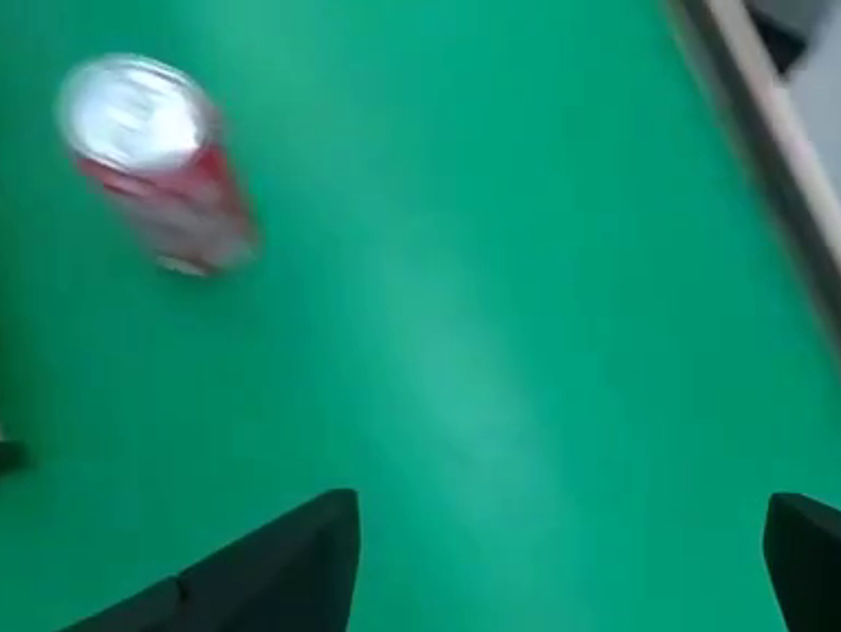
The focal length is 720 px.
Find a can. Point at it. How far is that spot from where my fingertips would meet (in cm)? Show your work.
Where the fingertips would meet: pixel (569, 521), depth ≈ 10.9 cm
Can: pixel (148, 164), depth ≈ 31.0 cm
Ahead = object depth - fingertip depth = 31.0 - 10.9 = 20.1 cm
Right of the fingertips ≈ -16.5 cm
Down from the fingertips ≈ -12.2 cm
Total distance = √(ahead² + right² + down²) = √(20.1² + (-16.5)² + (-12.2)²) = 28.7 cm
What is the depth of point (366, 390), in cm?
42.5
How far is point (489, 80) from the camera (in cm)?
47.9
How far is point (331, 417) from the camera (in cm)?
41.8
